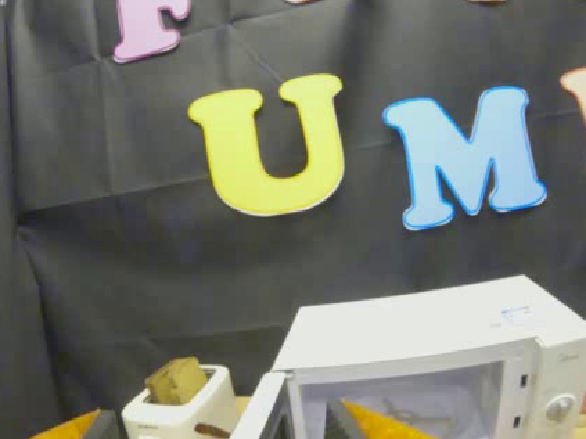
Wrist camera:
point-to-point distance the white toaster at pixel x=178, y=431–the point at x=144, y=273: 0.470 m
camera depth of the white toaster at pixel x=178, y=431: 0.573 m
straight-line distance the point at x=417, y=13 to the point at x=147, y=237: 0.887 m
the point at x=274, y=29 z-depth: 0.980 m
the point at x=144, y=273 camera depth: 0.950 m
depth at the point at x=28, y=130: 0.951 m
dist the point at x=274, y=29 to the point at x=108, y=389: 1.092 m
